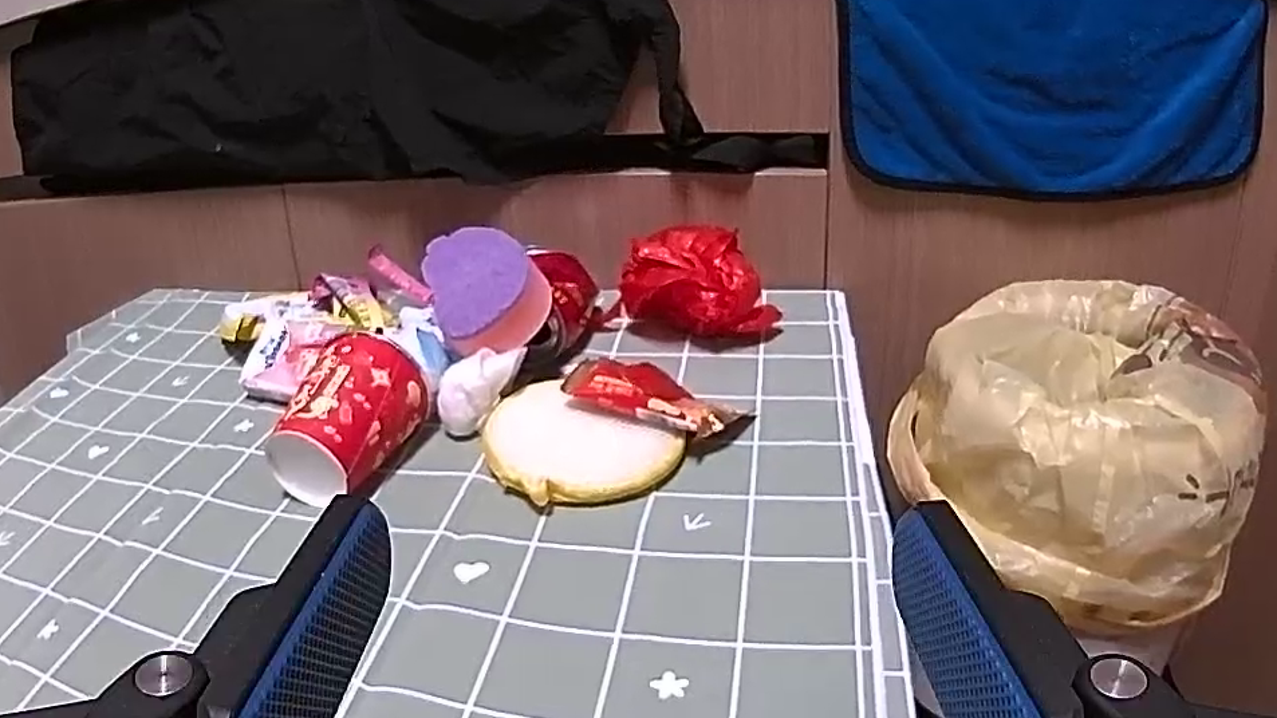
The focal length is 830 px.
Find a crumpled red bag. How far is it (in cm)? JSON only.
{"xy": [690, 281], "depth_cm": 51.2}
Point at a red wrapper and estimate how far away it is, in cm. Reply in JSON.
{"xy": [650, 395], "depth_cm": 43.4}
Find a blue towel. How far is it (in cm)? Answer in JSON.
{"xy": [1045, 78], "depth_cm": 52.4}
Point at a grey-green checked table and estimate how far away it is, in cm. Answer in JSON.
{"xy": [529, 667], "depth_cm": 29.3}
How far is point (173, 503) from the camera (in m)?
0.386
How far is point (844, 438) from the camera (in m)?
0.434
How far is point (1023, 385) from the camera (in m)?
0.434
